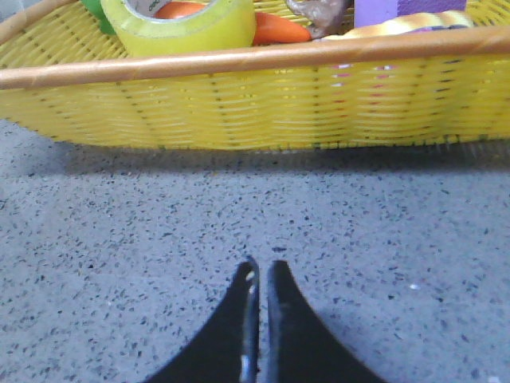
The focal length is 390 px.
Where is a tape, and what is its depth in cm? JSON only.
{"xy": [187, 24], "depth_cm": 26.7}
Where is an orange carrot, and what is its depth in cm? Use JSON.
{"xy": [275, 30], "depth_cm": 32.8}
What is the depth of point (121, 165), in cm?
24.1
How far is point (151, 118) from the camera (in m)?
0.20
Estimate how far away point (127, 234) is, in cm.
19.4
